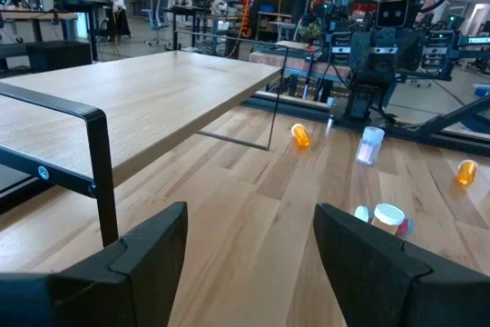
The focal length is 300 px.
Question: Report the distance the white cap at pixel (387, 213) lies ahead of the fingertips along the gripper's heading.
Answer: 161 mm

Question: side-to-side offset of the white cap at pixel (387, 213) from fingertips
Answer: right: 146 mm

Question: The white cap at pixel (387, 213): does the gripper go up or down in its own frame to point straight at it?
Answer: down

